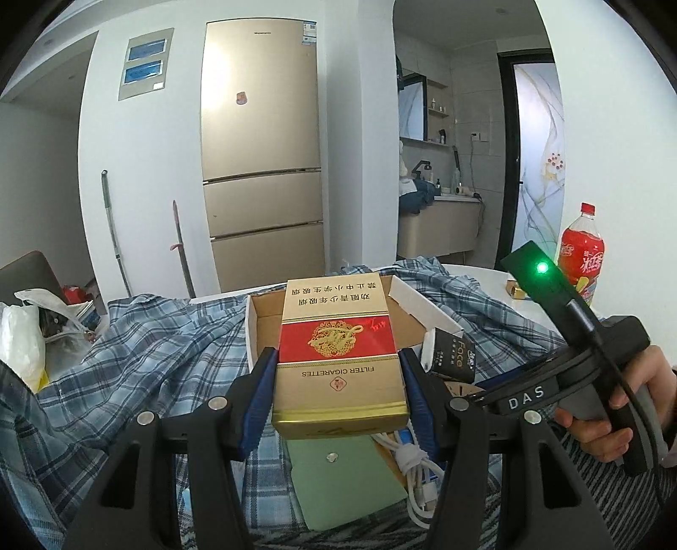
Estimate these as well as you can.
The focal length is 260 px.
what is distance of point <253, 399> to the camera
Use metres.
0.081 m.

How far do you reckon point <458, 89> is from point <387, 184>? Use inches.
58.5 in.

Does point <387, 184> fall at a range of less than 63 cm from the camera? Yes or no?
No.

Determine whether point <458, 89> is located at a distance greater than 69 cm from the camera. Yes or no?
Yes.

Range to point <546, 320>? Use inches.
14.0 in.

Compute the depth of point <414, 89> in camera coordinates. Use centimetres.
164.7 cm.

